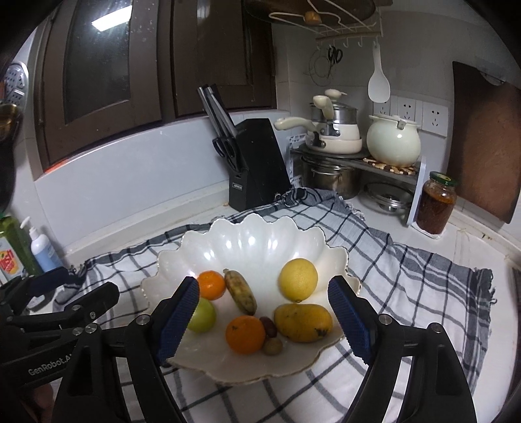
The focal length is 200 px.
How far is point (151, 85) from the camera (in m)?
0.33
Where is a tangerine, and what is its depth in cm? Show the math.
Position in the image: (212, 285)
Edge pixels: (209, 270), (215, 300)
Apparent span = sqrt((215 - 209)**2 + (300 - 270)**2) = 31 px
True span ~ 4.4 cm
Depth = focal length * true span / apparent span = 200 * 4.4 / 31 = 28.4 cm
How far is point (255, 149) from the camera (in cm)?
44.0
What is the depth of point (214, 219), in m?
0.50
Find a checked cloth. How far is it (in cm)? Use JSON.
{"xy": [407, 270], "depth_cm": 29.4}
